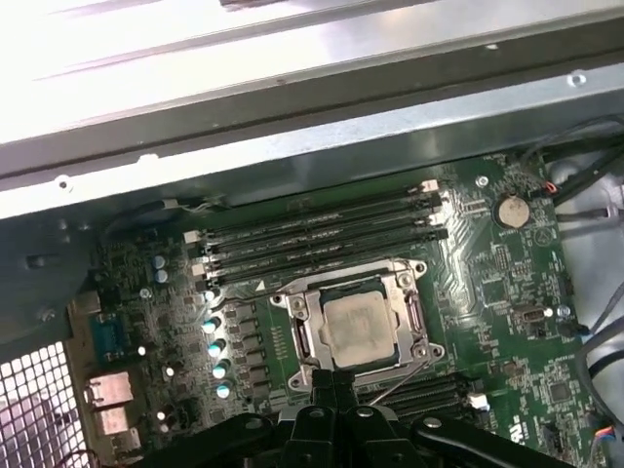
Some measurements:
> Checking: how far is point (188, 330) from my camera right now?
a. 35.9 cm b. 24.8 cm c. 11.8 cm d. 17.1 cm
b
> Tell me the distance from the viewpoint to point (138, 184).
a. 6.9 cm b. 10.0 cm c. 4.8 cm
b
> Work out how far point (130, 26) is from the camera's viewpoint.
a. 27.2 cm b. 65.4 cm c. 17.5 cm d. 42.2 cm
a
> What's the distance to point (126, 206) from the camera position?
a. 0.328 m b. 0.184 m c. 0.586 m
b
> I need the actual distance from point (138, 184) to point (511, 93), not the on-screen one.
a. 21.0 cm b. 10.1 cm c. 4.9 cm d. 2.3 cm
b
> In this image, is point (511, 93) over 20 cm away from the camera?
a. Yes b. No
b
